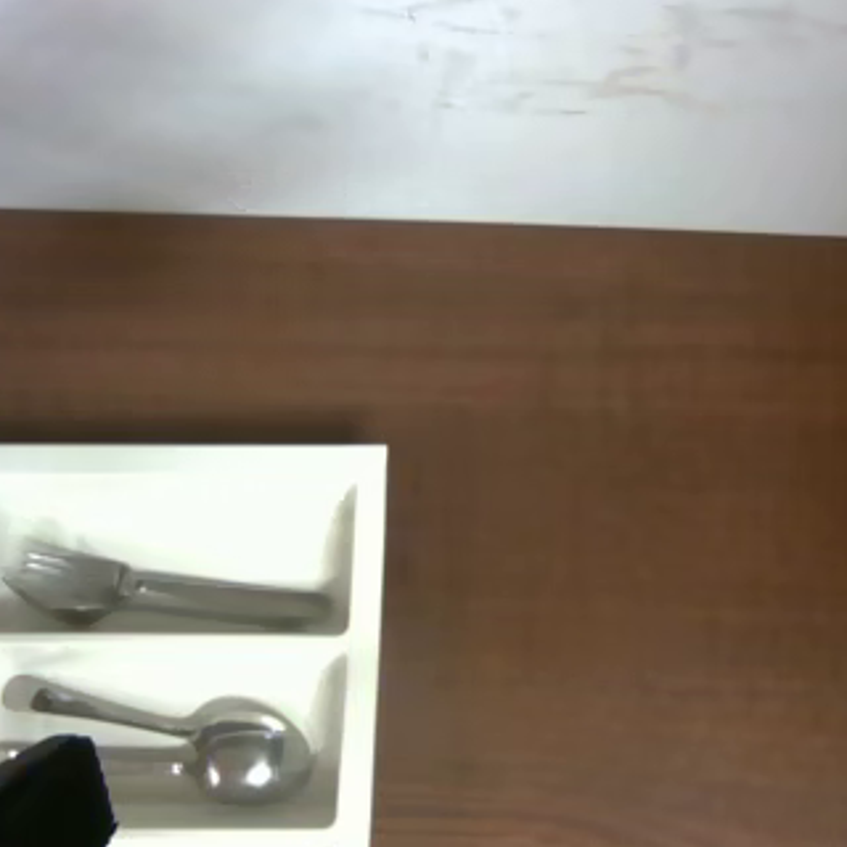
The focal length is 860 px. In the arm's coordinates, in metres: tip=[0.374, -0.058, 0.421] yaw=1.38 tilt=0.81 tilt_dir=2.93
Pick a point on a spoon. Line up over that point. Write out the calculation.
Spoon: at (244, 755)
Spot straight below the gripper: (492, 800)
Gap right in the picture: about -0.144 m
Gap up in the picture: about 0.023 m
Picture right, in the arm's axes = (cos(yaw), sin(yaw)) = (cos(1.38), sin(1.38)) = (0.190, 0.982)
Picture up, in the arm's axes = (-sin(yaw), cos(yaw)) = (-0.982, 0.190)
Move = gap right * picture right + gap up * picture up = -0.144 * (0.190, 0.982) + 0.023 * (-0.982, 0.190) = (-0.050, -0.137) m
New position = tip + move = (0.374, -0.058) + (-0.050, -0.137) = (0.324, -0.195) m
Distance to move = sqrt((-0.050)^2 + (-0.137)^2) = 0.146 m
Lined up already (within 0.02 m)? 0.146 >= 0.02, so no
